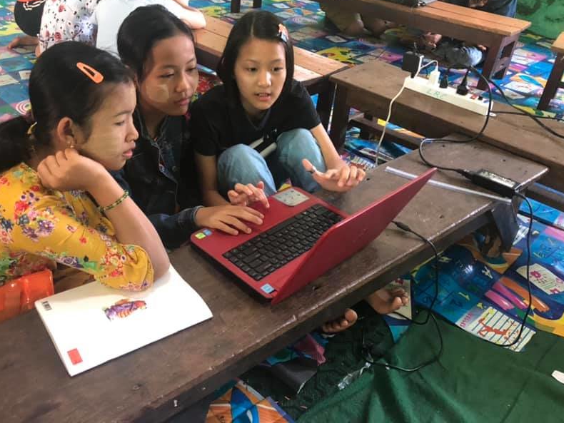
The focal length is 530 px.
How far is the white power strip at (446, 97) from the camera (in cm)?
185.4
